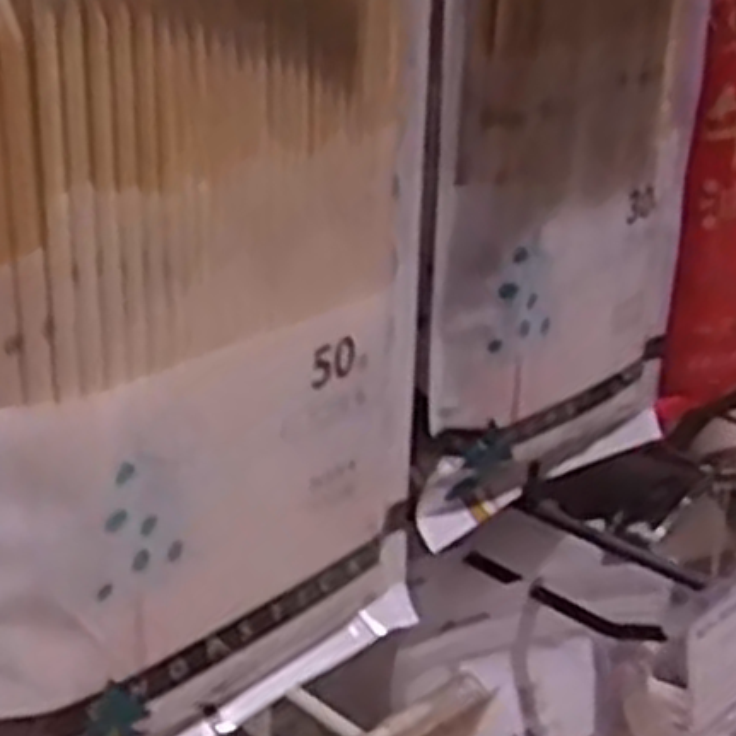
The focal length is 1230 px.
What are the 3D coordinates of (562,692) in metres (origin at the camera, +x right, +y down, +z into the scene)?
(0.084, 0.140, 0.540)

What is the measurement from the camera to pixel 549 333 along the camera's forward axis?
1.429 ft

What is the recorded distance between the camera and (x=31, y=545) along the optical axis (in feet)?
0.965

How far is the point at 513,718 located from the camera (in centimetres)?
52.6

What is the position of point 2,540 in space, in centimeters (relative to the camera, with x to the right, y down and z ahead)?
(-8.7, 4.1, 29.0)

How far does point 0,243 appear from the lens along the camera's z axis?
265mm

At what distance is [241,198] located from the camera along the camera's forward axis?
305 millimetres

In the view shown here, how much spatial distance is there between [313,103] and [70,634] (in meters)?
0.148

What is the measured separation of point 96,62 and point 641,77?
0.756 ft

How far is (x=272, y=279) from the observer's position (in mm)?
325

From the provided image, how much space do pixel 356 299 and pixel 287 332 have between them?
28mm

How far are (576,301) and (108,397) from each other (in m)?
0.206

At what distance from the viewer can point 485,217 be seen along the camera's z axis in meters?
0.402

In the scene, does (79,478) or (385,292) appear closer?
(79,478)

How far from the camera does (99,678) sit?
32.0 centimetres

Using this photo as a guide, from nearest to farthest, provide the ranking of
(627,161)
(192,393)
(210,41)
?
(210,41) < (192,393) < (627,161)

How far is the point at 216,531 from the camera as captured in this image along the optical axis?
1.107 feet

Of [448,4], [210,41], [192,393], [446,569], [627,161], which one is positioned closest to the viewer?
[210,41]

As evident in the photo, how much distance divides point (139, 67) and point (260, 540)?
0.478 ft

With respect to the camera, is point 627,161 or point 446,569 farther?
point 446,569

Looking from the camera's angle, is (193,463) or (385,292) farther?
(385,292)

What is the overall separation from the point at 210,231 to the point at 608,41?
17.4 cm

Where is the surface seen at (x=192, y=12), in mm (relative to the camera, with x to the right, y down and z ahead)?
(-40, -80, 277)
